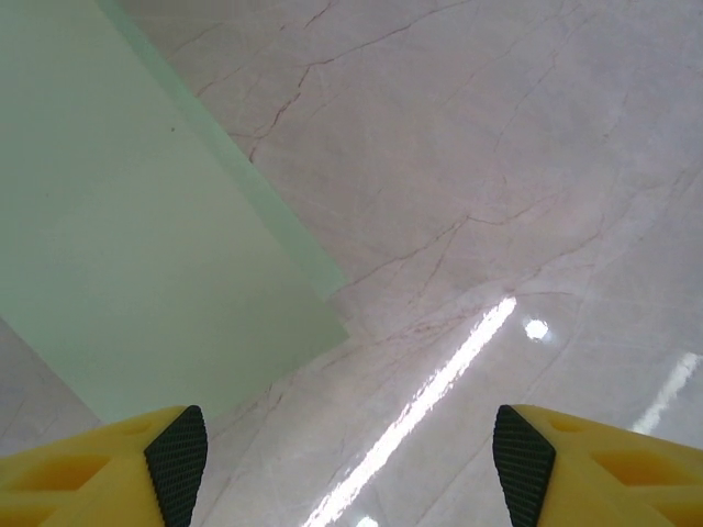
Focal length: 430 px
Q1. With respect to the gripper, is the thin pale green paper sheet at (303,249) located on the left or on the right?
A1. Left.

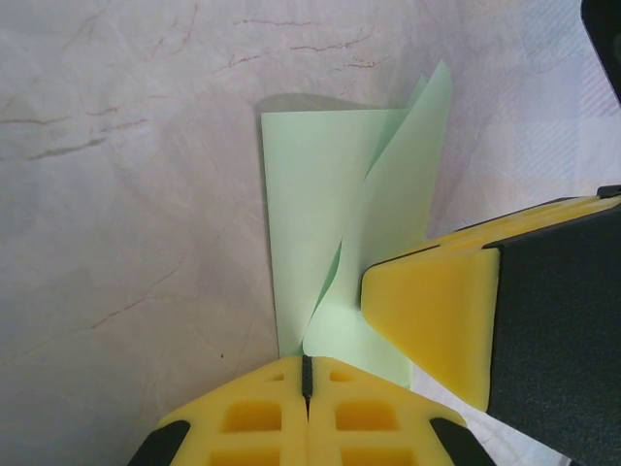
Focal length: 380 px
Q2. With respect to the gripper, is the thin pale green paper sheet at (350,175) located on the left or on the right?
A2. Right.

